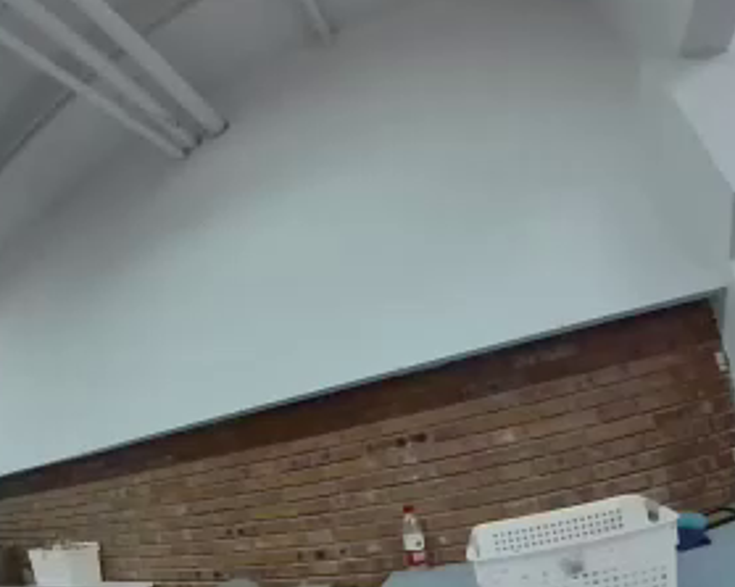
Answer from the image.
Operator: How far does the spot at pixel (446, 448) sit from the spot at pixel (127, 359) (feet)? Reply in plain English.
Robot: The estimated distance from the spot at pixel (446, 448) to the spot at pixel (127, 359) is 4.8 feet.
Operator: Distance of the spot at pixel (343, 461) from camera < 10 feet? (Y/N)
Robot: Y.
Operator: Estimate depth: the spot at pixel (446, 448). (in feet) Reply in plain English.
Robot: The camera sees the spot at pixel (446, 448) at a depth of 4.1 feet.
Operator: Along the viewing direction, how far away is the spot at pixel (385, 204) (feet)? Reply in plain English.
Robot: The spot at pixel (385, 204) sits 4.8 feet from the camera.
Operator: Need the closer of the spot at pixel (683, 304) and the spot at pixel (246, 172) to the camera. Reply in plain English.
Robot: In the comparison between the spot at pixel (683, 304) and the spot at pixel (246, 172), the closer to the camera is the spot at pixel (683, 304).
Operator: the spot at pixel (127, 359) further than 3 feet from cam
(Y/N)
Robot: Y.
Operator: Quick sanity check: the spot at pixel (225, 190) more than 2.6 feet out from the camera? (Y/N)
Robot: Y.
Operator: How far is the spot at pixel (225, 190) located from the spot at pixel (246, 172) (feet)? Reply in plain English.
Robot: As the crow flies, the spot at pixel (225, 190) to the spot at pixel (246, 172) is 0.4 feet.
